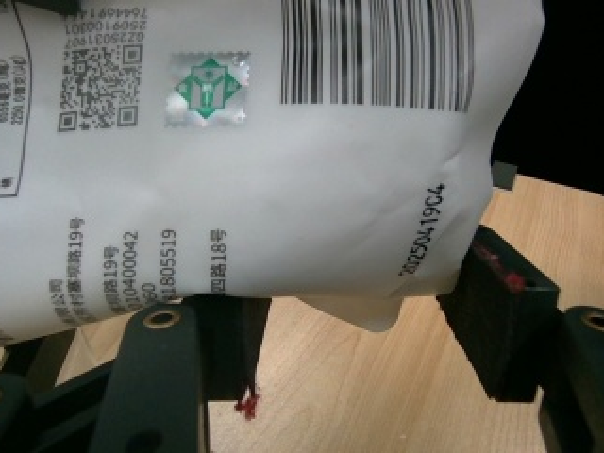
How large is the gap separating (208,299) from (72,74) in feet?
0.13

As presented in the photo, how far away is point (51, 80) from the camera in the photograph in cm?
6.4

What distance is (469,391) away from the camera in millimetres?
184

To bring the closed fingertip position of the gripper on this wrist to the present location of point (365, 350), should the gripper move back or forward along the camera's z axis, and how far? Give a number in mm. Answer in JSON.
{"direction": "forward", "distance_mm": 89}

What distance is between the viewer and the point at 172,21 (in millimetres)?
64

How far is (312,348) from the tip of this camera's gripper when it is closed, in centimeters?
10.5

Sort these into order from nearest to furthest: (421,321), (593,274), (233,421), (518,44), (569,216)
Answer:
(518,44)
(233,421)
(421,321)
(593,274)
(569,216)

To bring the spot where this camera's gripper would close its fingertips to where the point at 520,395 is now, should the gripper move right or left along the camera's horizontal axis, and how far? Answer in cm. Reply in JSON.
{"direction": "right", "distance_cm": 2.6}

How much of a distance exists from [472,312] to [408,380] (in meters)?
0.12

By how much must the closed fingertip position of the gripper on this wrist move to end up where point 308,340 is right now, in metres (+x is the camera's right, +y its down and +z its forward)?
(-0.010, 0.050, 0.093)

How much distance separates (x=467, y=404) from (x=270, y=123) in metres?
0.17

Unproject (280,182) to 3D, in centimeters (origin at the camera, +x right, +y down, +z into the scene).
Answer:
(-0.3, -0.7, 6.1)

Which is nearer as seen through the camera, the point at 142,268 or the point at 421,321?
the point at 142,268

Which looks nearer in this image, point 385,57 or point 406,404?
point 385,57

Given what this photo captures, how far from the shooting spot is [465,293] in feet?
0.26

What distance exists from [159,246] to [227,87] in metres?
0.03

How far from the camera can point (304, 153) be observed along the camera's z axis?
0.06 metres

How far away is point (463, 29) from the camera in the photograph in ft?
0.20

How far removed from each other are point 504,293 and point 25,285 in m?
0.07

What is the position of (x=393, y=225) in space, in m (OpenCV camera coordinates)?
(0.015, 0.000, 0.065)

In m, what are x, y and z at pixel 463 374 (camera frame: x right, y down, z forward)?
(0.077, 0.070, 0.191)

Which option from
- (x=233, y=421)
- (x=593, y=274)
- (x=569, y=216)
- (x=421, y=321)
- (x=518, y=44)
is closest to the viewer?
(x=518, y=44)

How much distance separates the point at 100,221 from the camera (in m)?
0.06

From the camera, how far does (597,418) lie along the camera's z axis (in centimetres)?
5.0

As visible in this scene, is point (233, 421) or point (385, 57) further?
point (233, 421)

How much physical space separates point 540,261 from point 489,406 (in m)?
0.12

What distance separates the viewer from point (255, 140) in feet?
0.20
